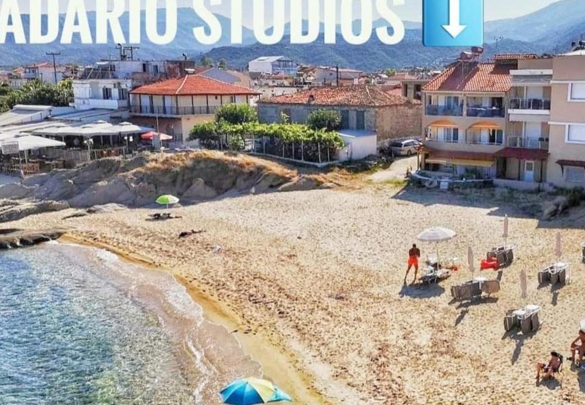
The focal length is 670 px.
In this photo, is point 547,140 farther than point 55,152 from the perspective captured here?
No

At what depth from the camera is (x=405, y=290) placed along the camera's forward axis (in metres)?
24.5

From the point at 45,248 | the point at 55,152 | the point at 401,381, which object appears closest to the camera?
the point at 401,381

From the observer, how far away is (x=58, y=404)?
19.2 metres

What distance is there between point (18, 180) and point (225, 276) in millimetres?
25681

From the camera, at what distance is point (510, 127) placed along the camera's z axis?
41207 mm

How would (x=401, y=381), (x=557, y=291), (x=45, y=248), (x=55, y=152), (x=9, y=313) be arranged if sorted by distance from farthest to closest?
1. (x=55, y=152)
2. (x=45, y=248)
3. (x=9, y=313)
4. (x=557, y=291)
5. (x=401, y=381)

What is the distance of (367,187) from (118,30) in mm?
18833

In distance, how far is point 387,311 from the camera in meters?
22.7

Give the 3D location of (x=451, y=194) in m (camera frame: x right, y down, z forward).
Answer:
(9.16, -0.47, 38.60)

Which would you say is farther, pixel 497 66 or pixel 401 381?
pixel 497 66

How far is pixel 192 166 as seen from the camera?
44218 millimetres

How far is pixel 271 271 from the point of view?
92.8 feet

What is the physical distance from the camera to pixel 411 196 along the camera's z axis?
1512 inches

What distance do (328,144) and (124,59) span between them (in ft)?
118

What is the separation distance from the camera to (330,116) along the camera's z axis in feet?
161

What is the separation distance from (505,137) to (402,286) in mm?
20098

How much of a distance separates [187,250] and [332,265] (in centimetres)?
794

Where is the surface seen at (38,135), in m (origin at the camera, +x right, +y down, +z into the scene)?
(-20.19, -5.31, 53.88)

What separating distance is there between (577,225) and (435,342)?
1412 centimetres

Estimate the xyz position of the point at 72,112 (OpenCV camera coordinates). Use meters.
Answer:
(-20.76, -8.48, 63.99)

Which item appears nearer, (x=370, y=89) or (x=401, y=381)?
(x=401, y=381)

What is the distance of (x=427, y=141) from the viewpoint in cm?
4476
